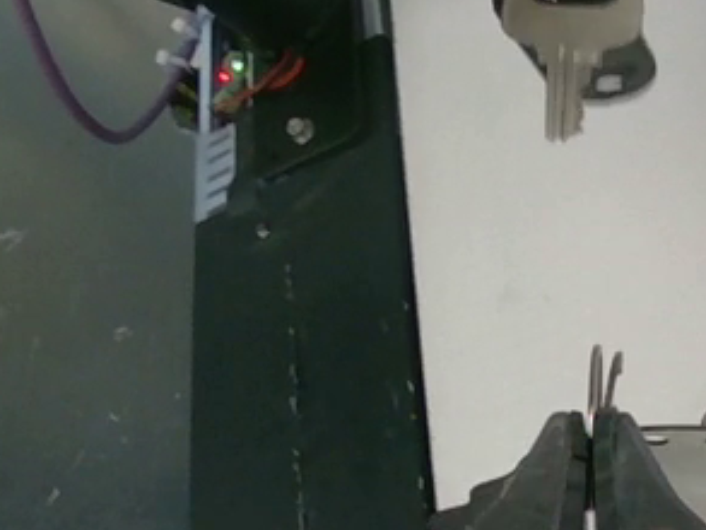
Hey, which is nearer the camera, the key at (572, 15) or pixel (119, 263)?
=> the key at (572, 15)
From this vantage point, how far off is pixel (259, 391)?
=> 519 millimeters
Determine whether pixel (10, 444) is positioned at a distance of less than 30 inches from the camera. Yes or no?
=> yes
